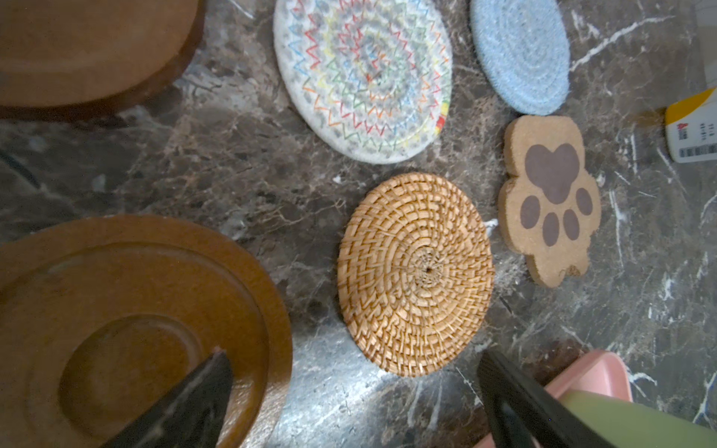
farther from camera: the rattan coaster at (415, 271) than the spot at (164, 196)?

yep

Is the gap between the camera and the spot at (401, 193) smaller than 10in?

yep

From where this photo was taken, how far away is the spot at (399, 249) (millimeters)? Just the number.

137

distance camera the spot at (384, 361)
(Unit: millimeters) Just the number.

131

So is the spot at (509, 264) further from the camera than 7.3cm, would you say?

yep

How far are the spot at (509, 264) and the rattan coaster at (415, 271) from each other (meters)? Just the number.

0.085

